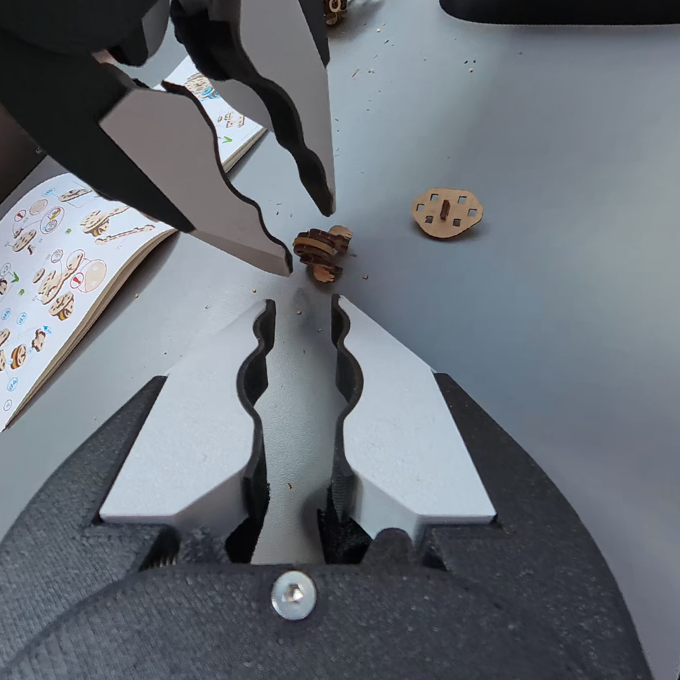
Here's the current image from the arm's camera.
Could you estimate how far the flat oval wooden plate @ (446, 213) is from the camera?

17.9 cm

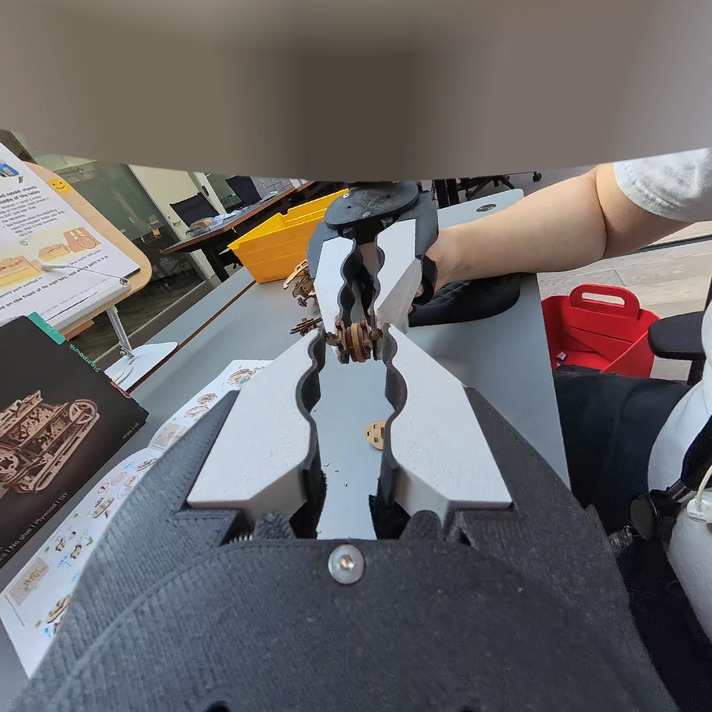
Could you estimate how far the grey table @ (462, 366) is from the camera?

27.4 cm

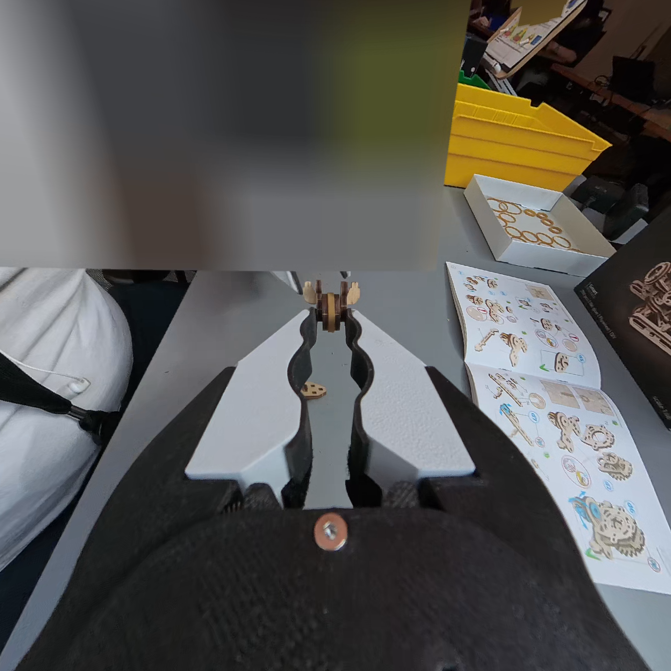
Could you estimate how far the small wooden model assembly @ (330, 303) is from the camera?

13.9 cm

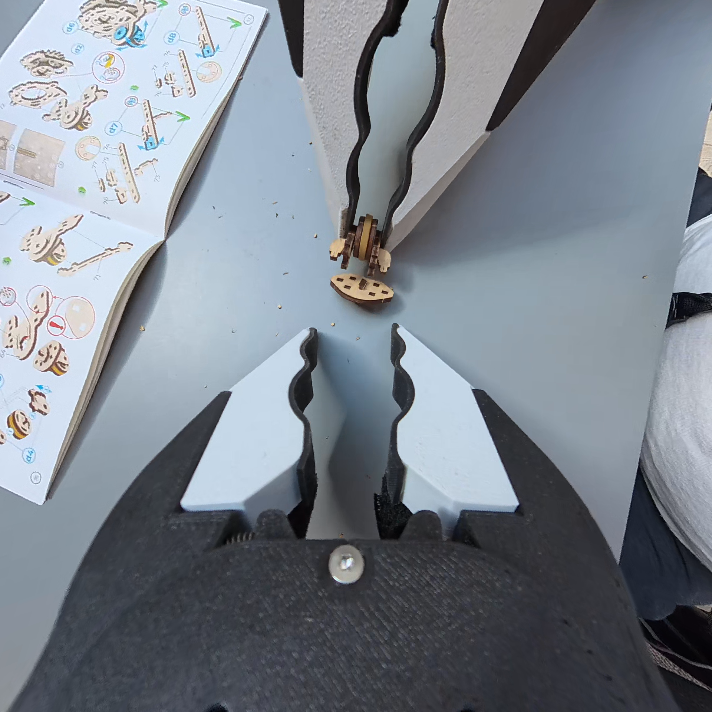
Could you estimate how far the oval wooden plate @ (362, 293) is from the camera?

14.7 cm

